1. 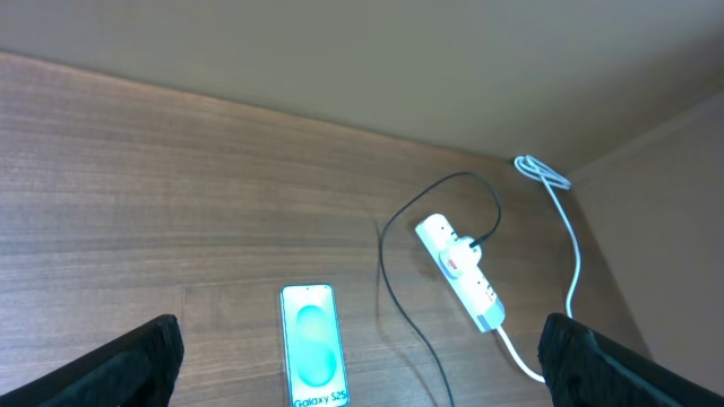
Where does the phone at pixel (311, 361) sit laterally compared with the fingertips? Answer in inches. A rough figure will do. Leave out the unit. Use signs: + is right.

-2

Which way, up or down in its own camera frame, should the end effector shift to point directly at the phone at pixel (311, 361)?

down

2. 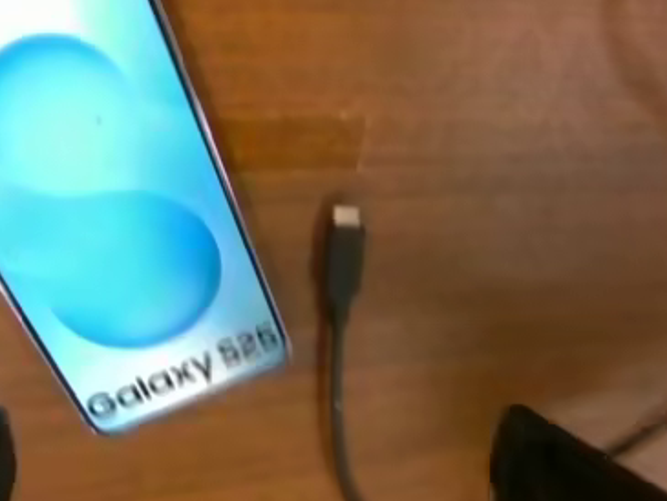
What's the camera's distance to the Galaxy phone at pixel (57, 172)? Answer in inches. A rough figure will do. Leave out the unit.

6

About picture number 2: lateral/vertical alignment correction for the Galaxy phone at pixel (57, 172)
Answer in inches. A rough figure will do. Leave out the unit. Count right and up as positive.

[-2, +1]

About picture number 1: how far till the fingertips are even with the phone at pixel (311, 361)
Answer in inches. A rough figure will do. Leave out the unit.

9

